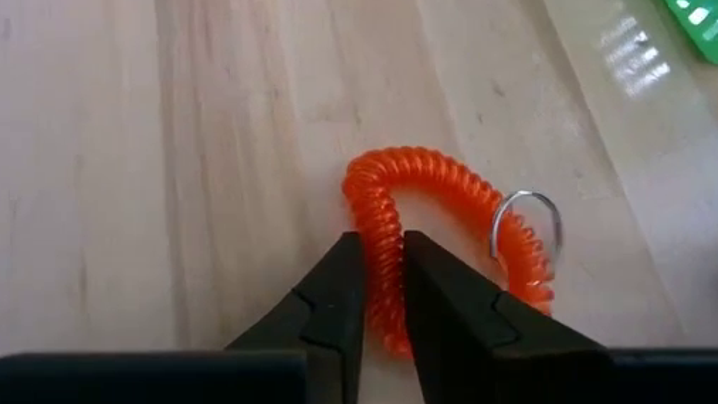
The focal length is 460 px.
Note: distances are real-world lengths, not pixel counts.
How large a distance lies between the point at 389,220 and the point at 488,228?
0.086ft

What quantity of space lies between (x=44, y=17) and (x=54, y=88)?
2.2cm

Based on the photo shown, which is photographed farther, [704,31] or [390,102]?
[704,31]

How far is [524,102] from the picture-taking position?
132mm

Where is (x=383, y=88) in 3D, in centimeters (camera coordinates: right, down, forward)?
(0.7, -3.1, 12.5)

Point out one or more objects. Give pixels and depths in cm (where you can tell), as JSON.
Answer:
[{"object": "orange coil", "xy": [379, 217], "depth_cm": 10.6}, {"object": "small metal ring", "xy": [525, 228]}]

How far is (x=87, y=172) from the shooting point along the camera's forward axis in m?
0.104

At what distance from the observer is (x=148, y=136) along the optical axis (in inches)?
4.30

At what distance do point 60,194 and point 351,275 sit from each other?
70 mm

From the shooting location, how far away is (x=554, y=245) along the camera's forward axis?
120mm

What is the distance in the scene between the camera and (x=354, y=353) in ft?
0.223

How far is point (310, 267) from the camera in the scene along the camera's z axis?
10.7 centimetres

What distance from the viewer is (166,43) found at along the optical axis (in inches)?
4.64

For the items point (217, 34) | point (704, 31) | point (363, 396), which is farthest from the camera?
point (704, 31)

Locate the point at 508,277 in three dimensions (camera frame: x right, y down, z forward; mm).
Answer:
(36, 18, 112)

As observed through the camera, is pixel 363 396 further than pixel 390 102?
No

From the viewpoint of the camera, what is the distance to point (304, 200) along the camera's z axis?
112mm

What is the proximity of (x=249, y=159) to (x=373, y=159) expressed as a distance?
3.0 cm
